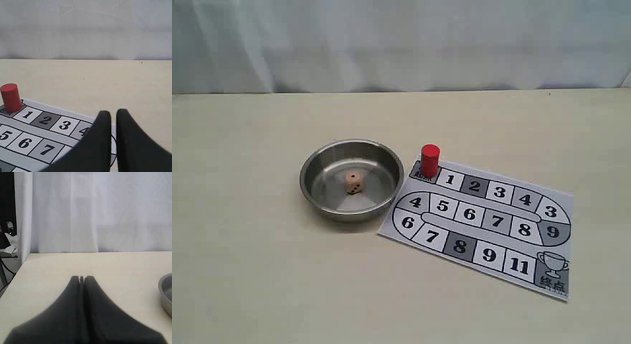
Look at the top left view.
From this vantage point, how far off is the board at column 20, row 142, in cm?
40.5 centimeters
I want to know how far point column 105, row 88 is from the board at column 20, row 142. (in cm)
24.4 centimeters
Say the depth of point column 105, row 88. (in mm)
553 millimeters
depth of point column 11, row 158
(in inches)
14.8 inches
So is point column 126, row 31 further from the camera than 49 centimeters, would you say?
yes
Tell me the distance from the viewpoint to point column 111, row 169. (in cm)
34.3 centimeters
